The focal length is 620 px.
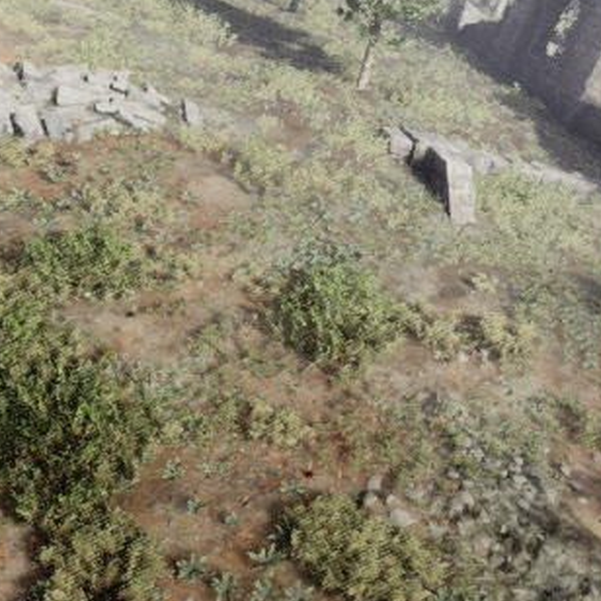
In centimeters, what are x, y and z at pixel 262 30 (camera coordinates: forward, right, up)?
(2151, -121, 938)

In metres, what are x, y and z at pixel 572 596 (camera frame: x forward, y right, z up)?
(6.22, 2.81, -3.02)

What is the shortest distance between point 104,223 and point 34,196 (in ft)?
5.63

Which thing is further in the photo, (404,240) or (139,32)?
(139,32)

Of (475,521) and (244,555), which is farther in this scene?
(475,521)

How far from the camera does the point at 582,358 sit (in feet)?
32.6

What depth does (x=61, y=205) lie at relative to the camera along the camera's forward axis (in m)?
9.98

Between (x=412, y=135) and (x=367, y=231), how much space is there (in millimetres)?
4322

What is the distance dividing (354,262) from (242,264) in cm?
214

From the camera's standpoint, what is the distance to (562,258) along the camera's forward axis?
42.3 ft

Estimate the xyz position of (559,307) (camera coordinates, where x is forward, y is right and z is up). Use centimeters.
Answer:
(1113, 484, -12)

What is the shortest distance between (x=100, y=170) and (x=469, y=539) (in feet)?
27.8

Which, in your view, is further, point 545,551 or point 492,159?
point 492,159

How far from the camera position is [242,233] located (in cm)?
1065

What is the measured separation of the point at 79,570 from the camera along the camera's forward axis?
230 inches

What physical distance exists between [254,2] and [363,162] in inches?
579

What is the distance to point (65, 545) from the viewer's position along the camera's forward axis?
5885 mm

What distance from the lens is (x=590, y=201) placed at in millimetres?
15974

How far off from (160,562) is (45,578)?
38.5 inches

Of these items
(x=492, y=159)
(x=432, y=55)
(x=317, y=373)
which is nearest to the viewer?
(x=317, y=373)

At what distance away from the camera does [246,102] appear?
15067 millimetres

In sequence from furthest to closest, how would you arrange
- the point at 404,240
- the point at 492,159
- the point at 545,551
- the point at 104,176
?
the point at 492,159 > the point at 404,240 > the point at 104,176 > the point at 545,551

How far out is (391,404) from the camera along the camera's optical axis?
27.0ft
